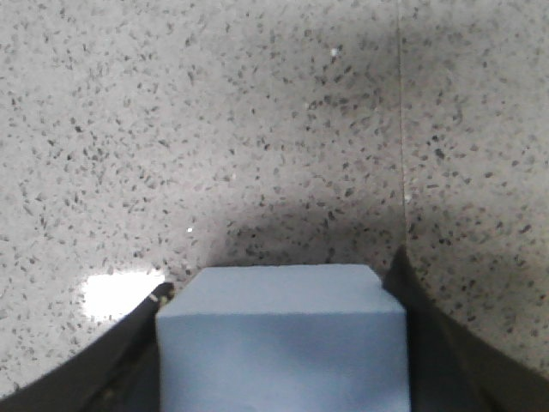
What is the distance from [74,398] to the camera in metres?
0.065

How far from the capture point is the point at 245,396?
9.5 centimetres

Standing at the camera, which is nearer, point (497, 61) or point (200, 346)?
point (200, 346)

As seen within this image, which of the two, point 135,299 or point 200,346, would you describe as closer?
point 200,346

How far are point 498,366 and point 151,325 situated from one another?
67 mm

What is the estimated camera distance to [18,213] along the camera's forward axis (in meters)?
0.158

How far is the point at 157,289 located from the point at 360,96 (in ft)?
0.318

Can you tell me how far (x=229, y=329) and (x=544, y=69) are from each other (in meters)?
0.141

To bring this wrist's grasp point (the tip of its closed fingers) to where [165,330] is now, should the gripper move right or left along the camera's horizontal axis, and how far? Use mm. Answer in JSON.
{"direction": "left", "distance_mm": 27}

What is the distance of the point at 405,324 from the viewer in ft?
0.310

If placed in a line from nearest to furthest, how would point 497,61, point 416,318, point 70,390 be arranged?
1. point 70,390
2. point 416,318
3. point 497,61

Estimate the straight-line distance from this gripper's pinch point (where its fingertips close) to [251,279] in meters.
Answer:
0.018

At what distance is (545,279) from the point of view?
15.1 cm

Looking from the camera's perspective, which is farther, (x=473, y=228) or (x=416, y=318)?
(x=473, y=228)

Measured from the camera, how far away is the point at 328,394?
94 millimetres

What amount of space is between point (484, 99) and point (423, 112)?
2.2 centimetres

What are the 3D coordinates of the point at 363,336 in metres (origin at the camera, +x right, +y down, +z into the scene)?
(0.020, 0.031, 0.094)

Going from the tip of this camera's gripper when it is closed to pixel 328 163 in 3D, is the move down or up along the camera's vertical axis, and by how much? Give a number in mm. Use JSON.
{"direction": "up", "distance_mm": 44}

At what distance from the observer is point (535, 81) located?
5.95 inches

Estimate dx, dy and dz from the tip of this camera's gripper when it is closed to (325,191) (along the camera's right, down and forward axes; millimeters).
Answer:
(17, -33, 38)

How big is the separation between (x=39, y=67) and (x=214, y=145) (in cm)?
7.1

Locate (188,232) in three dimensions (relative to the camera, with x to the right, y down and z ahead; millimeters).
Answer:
(-31, 13, 156)

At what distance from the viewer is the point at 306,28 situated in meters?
0.154

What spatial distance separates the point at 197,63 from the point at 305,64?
40 mm

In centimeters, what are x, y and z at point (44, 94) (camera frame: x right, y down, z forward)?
(-8.4, -3.7, 15.8)

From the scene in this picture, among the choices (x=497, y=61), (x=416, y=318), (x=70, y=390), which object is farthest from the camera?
(x=497, y=61)

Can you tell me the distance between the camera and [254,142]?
155 mm
